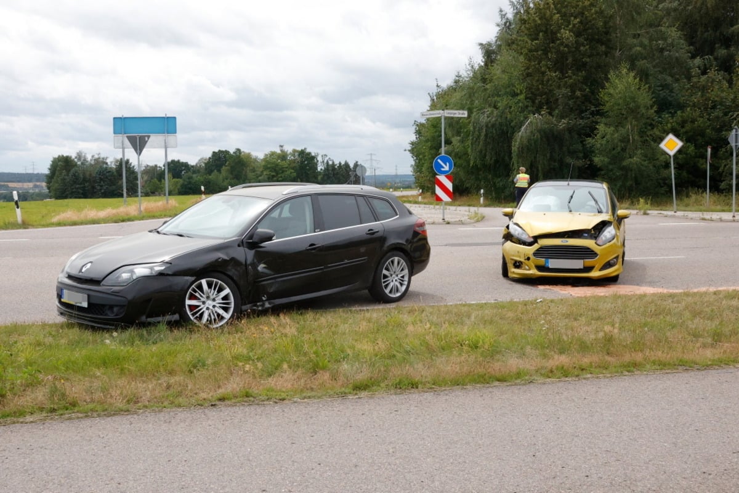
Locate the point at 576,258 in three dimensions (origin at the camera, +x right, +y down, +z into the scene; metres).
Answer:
(3.05, 0.18, 11.22)

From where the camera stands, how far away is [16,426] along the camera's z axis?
488 cm

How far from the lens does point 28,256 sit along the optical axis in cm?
1523

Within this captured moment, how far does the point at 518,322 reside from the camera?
8.10 m

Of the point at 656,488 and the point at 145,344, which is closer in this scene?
the point at 656,488

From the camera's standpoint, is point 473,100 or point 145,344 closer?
point 145,344

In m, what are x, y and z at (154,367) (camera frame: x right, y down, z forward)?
(-1.71, 0.96, 6.07)

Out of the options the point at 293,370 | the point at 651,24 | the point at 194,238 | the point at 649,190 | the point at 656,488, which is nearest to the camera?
the point at 656,488

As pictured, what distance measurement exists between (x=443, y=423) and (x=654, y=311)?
4.69 metres

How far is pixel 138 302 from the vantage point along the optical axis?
7324 millimetres

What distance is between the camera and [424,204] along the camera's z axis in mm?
47781

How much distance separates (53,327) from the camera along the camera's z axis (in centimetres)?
794

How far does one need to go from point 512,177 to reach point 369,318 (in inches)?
1487

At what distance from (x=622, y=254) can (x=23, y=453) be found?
980 cm

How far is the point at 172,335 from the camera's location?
23.8 ft

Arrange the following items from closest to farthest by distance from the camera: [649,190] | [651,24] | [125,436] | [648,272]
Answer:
[125,436], [648,272], [649,190], [651,24]

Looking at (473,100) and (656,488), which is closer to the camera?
(656,488)

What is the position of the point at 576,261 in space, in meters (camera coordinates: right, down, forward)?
(3.05, 0.22, 11.20)

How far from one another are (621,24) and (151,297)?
44.5 meters

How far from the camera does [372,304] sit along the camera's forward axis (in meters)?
9.73

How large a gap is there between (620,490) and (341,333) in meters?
3.95

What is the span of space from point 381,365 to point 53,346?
10.1 ft

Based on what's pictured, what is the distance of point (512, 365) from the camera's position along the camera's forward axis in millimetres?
6207
